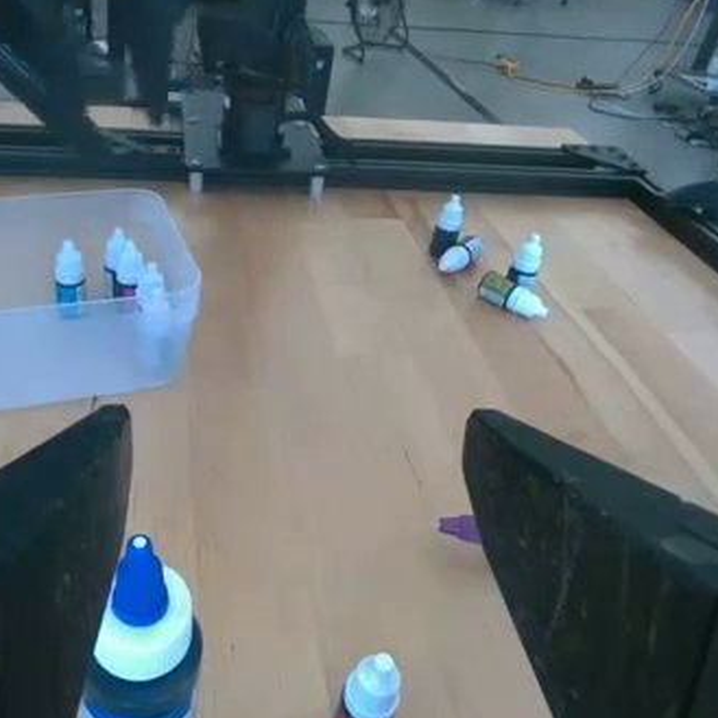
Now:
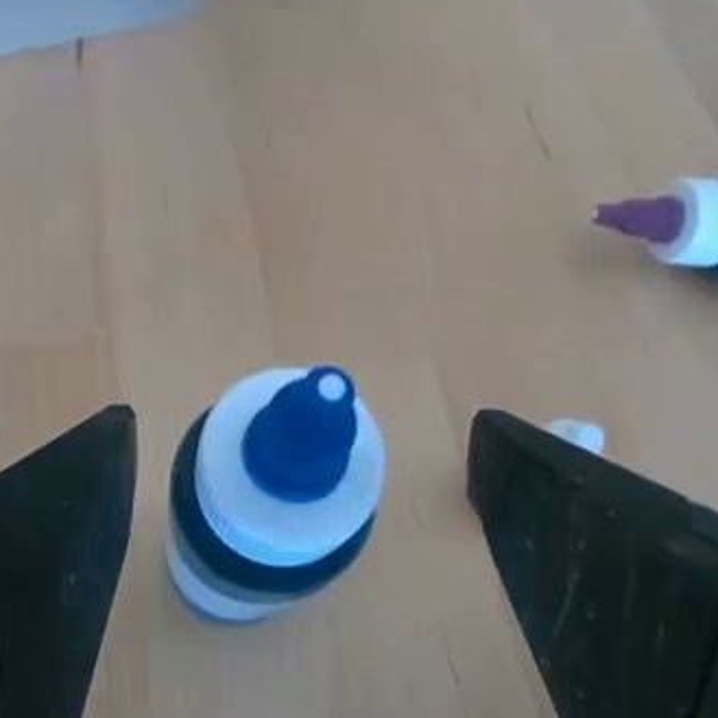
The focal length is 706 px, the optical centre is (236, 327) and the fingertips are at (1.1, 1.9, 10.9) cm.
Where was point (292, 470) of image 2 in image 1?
[135, 604]
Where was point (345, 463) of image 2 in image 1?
[166, 597]
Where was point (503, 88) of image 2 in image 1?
[384, 436]
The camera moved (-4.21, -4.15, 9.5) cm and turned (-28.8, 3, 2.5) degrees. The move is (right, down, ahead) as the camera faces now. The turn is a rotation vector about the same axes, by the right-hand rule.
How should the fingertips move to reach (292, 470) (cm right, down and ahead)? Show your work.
Same point in image 1: (135, 604)
Lens distortion: small
With the camera's turn undone = (135, 604) rotated by (28.8, -3, -2.5) degrees = (108, 241)
Shift in y = 241 - 470 = -229 px
Pixels from centre = 241 - 327 = -86 px
Depth = (focal length × move down - pixels from centre × move ahead) / shift = (706 × (-4.15) - (-86) × 9.5) / (-229) = (-2929.9 - (-817)) / (-229) = -2112.9 / (-229) = 9.2 cm
Right of the camera = (x - centre x) × depth / focal length = (292 - 236) × 9.2 / 706 = 0.7 cm
Down from the camera = (y - centre y) × depth / focal length = (470 - 327) × 9.2 / 706 = 1.9 cm
From the fingertips = (right, down, depth) - fingertips = (0.7, 1.9, 9.2) - (1.1, 1.9, 10.9) = (-0.4, 0.0, -1.7) cm
Between the fingers? yes
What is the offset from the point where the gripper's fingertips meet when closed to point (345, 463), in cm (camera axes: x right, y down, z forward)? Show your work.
Same point in image 1: (166, 597)
Lens distortion: small
With the camera's turn undone = (166, 597) rotated by (28.8, -3, -2.5) degrees = (137, 233)
Shift in y = 233 - 463 = -230 px
Pixels from centre = 233 - 327 = -94 px
Depth = (focal length × move down - pixels from centre × move ahead) / shift = (706 × (-4.15) - (-94) × 9.5) / (-230) = (-2929.9 - (-893)) / (-230) = -2036.9 / (-230) = 8.9 cm
Right of the camera = (x - centre x) × depth / focal length = (345 - 236) × 8.9 / 706 = 1.4 cm
Down from the camera = (y - centre y) × depth / focal length = (463 - 327) × 8.9 / 706 = 1.7 cm
From the fingertips = (right, down, depth) - fingertips = (1.4, 1.7, 8.9) - (1.1, 1.9, 10.9) = (0.3, -0.2, -2.0) cm
Between the fingers? yes
